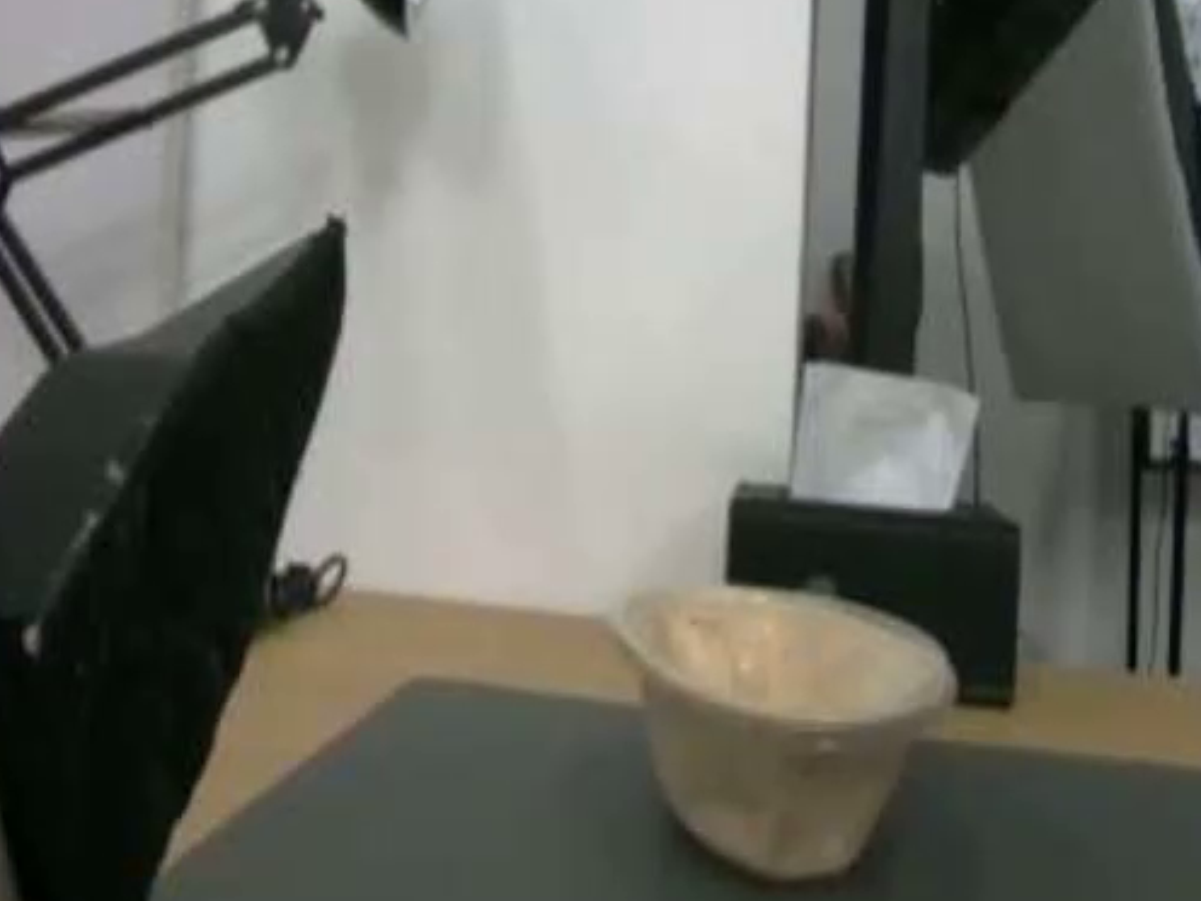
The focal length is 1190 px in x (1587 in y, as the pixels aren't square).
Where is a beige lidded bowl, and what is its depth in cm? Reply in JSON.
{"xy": [783, 720], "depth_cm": 46.5}
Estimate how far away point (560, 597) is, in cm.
97.3
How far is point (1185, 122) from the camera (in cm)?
193.0
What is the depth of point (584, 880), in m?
0.49
